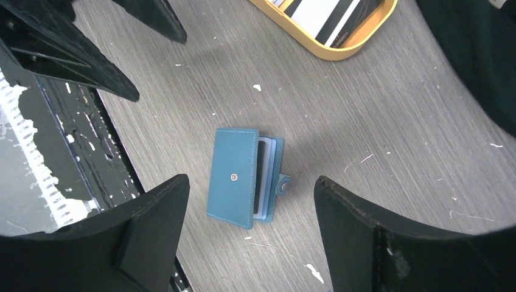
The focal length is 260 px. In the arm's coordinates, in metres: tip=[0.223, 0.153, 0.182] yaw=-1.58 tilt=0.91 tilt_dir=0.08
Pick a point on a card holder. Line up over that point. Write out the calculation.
Card holder: pixel (232, 193)
Where the gripper would land: (266, 169)
Error right in the picture ≈ -0.035 m
Error up in the picture ≈ -0.024 m
Picture right, in the arm's axes = (cos(yaw), sin(yaw)) = (cos(-1.58), sin(-1.58)) = (-0.009, -1.000)
Picture up, in the arm's axes = (-sin(yaw), cos(yaw)) = (1.000, -0.009)
Move = error right × picture right + error up × picture up = -0.035 × (-0.009, -1.000) + (-0.024) × (1.000, -0.009) = (-0.024, 0.035) m
New position = tip + move = (0.223, 0.153) + (-0.024, 0.035) = (0.199, 0.188) m
Length of the move = √((-0.024)² + 0.035²) = 0.042 m
Lined up to begin with (within 0.02 m)? 0.042 ≥ 0.02, so no
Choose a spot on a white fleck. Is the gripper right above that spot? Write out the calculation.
White fleck: pixel (308, 266)
Where the gripper would land: (266, 169)
Error right in the picture ≈ 0.050 m
Error up in the picture ≈ -0.116 m
Picture right, in the arm's axes = (cos(yaw), sin(yaw)) = (cos(-1.58), sin(-1.58)) = (-0.009, -1.000)
Picture up, in the arm's axes = (-sin(yaw), cos(yaw)) = (1.000, -0.009)
Move = error right × picture right + error up × picture up = 0.050 × (-0.009, -1.000) + (-0.116) × (1.000, -0.009) = (-0.116, -0.049) m
New position = tip + move = (0.223, 0.153) + (-0.116, -0.049) = (0.107, 0.104) m
Length of the move = √((-0.116)² + (-0.049)²) = 0.126 m
Lined up (within 0.02 m)? 0.126 ≥ 0.02, so no
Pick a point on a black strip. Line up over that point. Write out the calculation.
Black strip: pixel (336, 13)
Where the gripper would land: (266, 169)
Error right in the picture ≈ 0.077 m
Error up in the picture ≈ 0.172 m
Picture right, in the arm's axes = (cos(yaw), sin(yaw)) = (cos(-1.58), sin(-1.58)) = (-0.009, -1.000)
Picture up, in the arm's axes = (-sin(yaw), cos(yaw)) = (1.000, -0.009)
Move = error right × picture right + error up × picture up = 0.077 × (-0.009, -1.000) + 0.172 × (1.000, -0.009) = (0.171, -0.079) m
New position = tip + move = (0.223, 0.153) + (0.171, -0.079) = (0.394, 0.074) m
Length of the move = √(0.171² + (-0.079)²) = 0.188 m
Lined up to begin with (within 0.02 m)? 0.188 ≥ 0.02, so no
